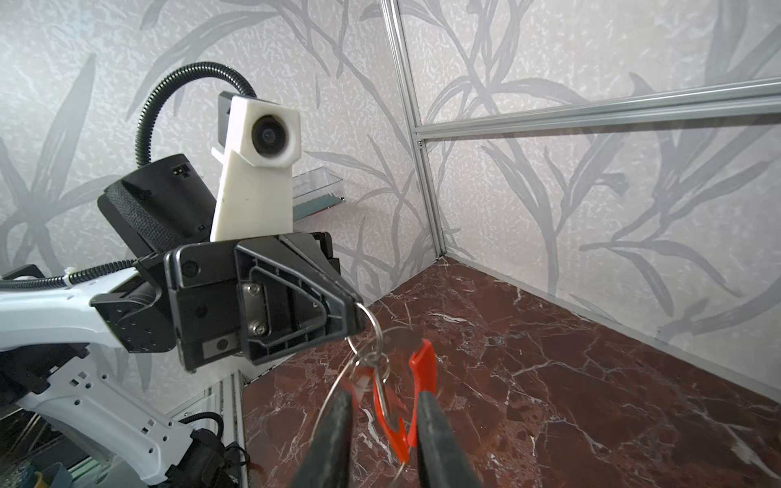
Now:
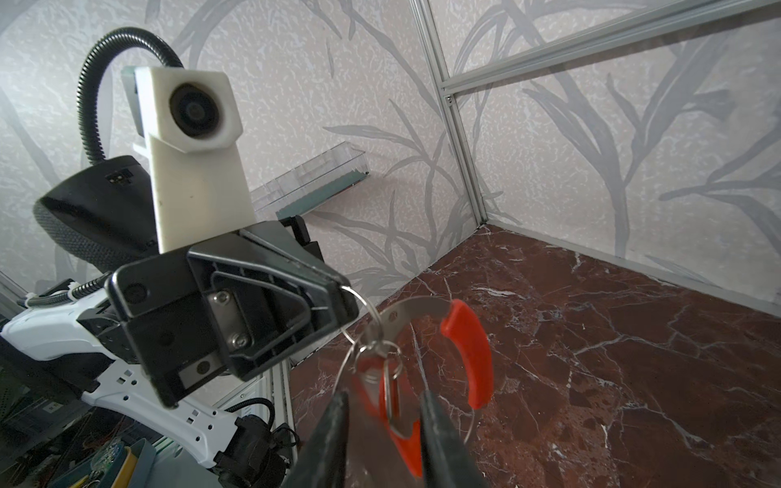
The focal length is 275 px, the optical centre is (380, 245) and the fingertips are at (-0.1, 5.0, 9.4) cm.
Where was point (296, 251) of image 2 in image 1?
[322, 263]
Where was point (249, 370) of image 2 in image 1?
[261, 356]
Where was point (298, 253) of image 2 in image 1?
[324, 266]
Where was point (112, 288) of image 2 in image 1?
[173, 261]
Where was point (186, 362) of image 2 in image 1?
[210, 336]
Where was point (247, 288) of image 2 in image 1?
[275, 286]
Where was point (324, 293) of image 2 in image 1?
[341, 305]
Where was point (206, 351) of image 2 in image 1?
[228, 331]
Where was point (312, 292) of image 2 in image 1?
[331, 301]
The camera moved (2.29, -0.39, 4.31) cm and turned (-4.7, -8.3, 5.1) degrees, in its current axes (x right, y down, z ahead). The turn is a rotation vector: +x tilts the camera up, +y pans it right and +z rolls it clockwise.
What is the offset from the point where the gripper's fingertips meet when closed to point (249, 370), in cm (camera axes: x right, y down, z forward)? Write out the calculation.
Match in image 1: (261, 356)
Lens distortion: small
With the camera's turn undone = (261, 356) rotated by (4.7, 8.3, -5.1) degrees = (317, 334)
Parallax in x = 317 - 249 = 68 px
Pixels from centre = 317 - 380 = -63 px
Depth = (focal length * move right - pixels from centre * move ahead) / parallax = (275 * 2.29 - (-63) * 4.31) / 68 = (629.75 - (-271.53)) / 68 = 901.28 / 68 = 13.3 cm
Right of the camera ≈ -6.3 cm
Down from the camera ≈ 5.6 cm
Offset = (right, down, depth) - fingertips = (-6.3, 5.6, 13.3) - (-0.1, 5.0, 9.4) = (-6.2, 0.6, 3.9) cm
Would closing now pinch that exact spot? no
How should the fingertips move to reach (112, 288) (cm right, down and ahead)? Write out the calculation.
Match in image 1: (173, 261)
Lens distortion: small
With the camera's turn undone = (173, 261) rotated by (4.7, 8.3, -5.1) degrees = (231, 253)
Parallax in x = 231 - 112 = 119 px
Pixels from centre = 231 - 380 = -149 px
Depth = (focal length * move right - pixels from centre * move ahead) / parallax = (275 * 2.29 - (-149) * 4.31) / 119 = (629.75 - (-642.19)) / 119 = 1271.94 / 119 = 10.7 cm
Right of the camera ≈ -10.4 cm
Down from the camera ≈ 1.5 cm
Offset = (right, down, depth) - fingertips = (-10.4, 1.5, 10.7) - (-0.1, 5.0, 9.4) = (-10.3, -3.5, 1.3) cm
Would closing now pinch that exact spot? no
